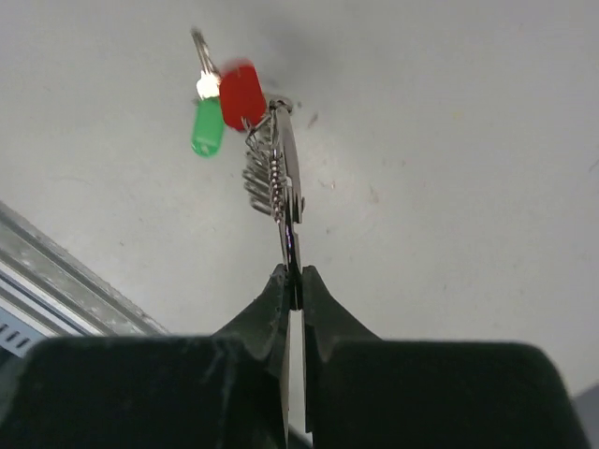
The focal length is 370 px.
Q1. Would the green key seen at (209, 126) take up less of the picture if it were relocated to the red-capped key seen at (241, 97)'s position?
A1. no

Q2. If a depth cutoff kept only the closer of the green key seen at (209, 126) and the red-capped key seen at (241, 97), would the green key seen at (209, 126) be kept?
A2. no

